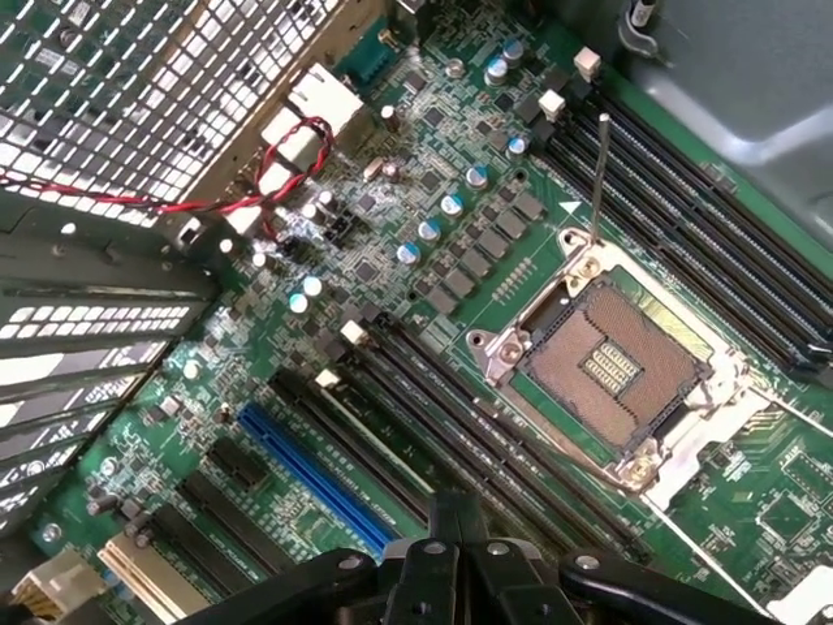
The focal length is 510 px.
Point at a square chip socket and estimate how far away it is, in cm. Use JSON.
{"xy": [612, 371], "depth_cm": 20.8}
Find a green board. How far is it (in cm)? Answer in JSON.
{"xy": [430, 171], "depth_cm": 21.3}
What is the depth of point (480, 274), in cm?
20.6
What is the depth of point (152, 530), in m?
0.216
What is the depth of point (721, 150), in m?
0.201
